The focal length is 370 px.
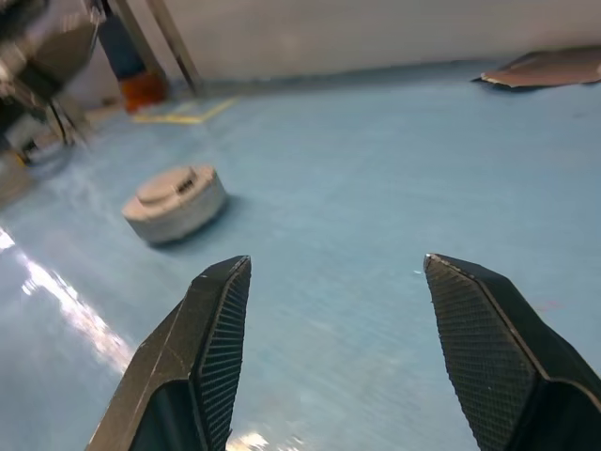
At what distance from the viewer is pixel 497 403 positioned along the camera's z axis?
6.8cm

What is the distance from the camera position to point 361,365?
8.24 inches

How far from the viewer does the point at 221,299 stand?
7.6 cm

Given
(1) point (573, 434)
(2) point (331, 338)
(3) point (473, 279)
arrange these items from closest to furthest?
1. (1) point (573, 434)
2. (3) point (473, 279)
3. (2) point (331, 338)

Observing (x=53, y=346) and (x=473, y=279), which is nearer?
(x=473, y=279)

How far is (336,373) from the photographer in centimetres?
21.1

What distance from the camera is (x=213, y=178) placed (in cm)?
36.3

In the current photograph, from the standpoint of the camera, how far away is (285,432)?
0.194m

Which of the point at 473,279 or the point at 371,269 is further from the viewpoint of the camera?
the point at 371,269

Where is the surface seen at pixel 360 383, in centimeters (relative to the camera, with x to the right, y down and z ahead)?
(3.5, 8.5, 20.0)

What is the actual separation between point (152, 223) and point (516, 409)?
33.1cm

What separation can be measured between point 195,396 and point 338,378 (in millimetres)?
163

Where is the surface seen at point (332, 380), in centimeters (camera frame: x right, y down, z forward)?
(2.1, 8.7, 20.9)

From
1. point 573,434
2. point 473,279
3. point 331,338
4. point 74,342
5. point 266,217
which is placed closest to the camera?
point 573,434

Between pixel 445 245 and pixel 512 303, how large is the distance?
7.92 inches

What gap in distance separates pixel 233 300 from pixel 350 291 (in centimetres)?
18.6

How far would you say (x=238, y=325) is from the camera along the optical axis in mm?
84

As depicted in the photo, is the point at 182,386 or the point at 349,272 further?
the point at 349,272

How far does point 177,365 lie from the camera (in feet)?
0.204

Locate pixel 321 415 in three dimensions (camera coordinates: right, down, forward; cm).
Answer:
(1.4, 10.0, 19.4)

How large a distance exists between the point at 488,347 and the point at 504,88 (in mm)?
441

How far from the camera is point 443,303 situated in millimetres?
94

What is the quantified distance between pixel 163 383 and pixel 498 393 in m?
0.060
